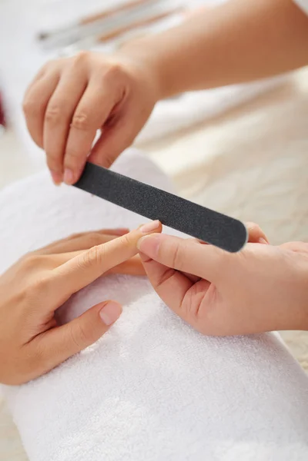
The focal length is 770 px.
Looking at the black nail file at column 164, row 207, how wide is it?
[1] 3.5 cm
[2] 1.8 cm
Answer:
2
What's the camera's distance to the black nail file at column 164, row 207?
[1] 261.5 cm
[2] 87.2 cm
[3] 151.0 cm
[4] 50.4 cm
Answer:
4
